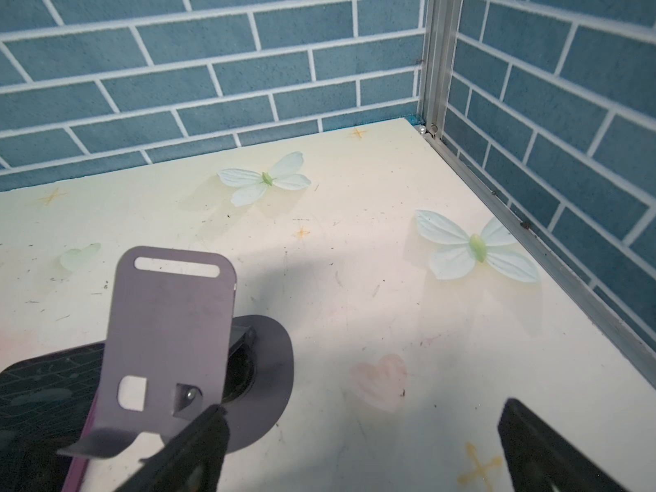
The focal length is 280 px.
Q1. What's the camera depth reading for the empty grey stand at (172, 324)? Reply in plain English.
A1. About 134 mm from the camera.

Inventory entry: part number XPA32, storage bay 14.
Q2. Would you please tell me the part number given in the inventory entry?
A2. The part number is XPA32.

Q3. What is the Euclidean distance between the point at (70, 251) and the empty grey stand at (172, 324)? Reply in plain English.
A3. Best guess: 239 mm.

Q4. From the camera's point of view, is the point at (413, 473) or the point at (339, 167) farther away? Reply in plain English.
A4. It would be the point at (339, 167).

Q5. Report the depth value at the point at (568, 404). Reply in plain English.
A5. Somewhere near 144 mm.

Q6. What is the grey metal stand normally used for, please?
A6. Holding up a phone or tablet

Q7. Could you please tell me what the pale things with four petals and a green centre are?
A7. They are flower designs decorating the pale surface.

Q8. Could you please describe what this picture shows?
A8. A grey metal stand sits beside a dark flat object on a pale surface decorated with flowers and hearts, with blue brick-patterned walls behind and the dark tips of a gripper at the bottom edge.

